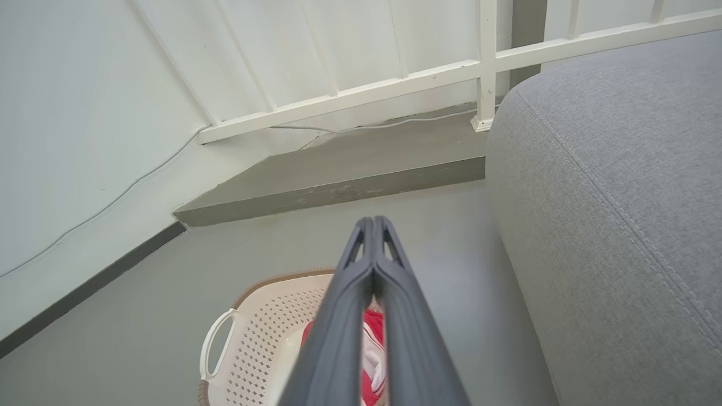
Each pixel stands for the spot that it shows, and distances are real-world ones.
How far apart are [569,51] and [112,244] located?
134.0cm

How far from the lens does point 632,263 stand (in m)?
0.190

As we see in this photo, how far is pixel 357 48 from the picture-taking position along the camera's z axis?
0.898 metres

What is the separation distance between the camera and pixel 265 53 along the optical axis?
2.890ft

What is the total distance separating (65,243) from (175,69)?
0.574 meters

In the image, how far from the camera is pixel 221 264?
2.512ft

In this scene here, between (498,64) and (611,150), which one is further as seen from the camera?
(498,64)

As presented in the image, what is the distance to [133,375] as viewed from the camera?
581mm

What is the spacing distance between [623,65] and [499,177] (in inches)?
7.48

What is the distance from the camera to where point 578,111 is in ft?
0.968

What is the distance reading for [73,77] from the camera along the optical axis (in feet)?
2.101

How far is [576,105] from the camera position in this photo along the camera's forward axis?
0.997ft

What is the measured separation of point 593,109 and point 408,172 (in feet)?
1.541

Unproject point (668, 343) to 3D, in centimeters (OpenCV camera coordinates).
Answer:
(18.4, 8.4, 15.5)

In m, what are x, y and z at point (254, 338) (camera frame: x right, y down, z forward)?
(-0.185, 0.236, 0.485)

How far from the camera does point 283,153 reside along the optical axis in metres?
1.028

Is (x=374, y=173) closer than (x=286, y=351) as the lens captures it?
No

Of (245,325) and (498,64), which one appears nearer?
(245,325)

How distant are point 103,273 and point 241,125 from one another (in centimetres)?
62.2

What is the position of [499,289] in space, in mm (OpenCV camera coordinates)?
(251, 157, 504)

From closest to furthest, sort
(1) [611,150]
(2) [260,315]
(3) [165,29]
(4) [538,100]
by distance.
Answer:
(1) [611,150] → (4) [538,100] → (2) [260,315] → (3) [165,29]

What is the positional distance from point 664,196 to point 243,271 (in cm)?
76.6

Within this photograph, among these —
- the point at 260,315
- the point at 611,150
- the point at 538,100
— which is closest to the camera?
the point at 611,150
